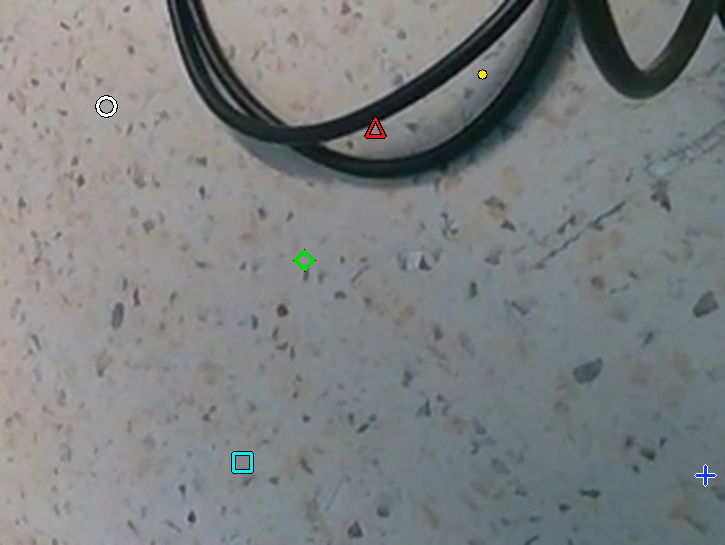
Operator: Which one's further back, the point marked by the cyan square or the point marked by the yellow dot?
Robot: The point marked by the cyan square.
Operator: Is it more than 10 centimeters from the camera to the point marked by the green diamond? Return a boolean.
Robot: True
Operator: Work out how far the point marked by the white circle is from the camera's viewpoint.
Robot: 20.1 centimeters.
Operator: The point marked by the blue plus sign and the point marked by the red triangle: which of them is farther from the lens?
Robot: The point marked by the red triangle.
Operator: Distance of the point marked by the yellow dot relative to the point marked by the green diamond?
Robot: 4.4 centimeters.
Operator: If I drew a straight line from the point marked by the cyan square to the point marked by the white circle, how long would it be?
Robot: 7.5 centimeters.
